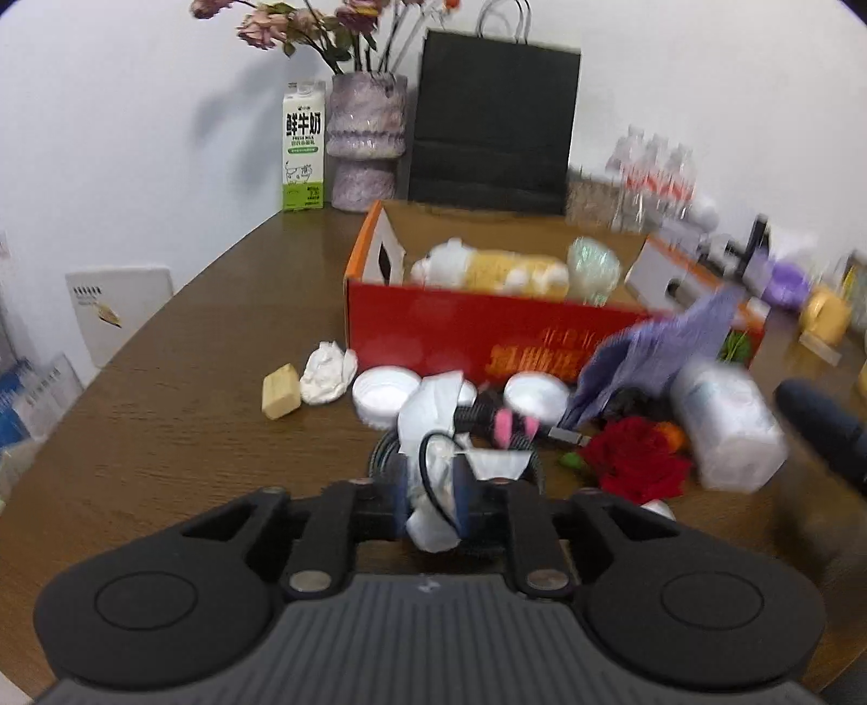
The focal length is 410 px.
If the beige block seen at (280, 390) were knocked directly away from the yellow plush toy, would it slide toward the right or left edge of the picture?
left
With a barrier placed midway between the beige block seen at (280, 390) and the yellow plush toy, which side of it in the image, right or left, would the arm reach to grab the beige block seen at (280, 390)?
left
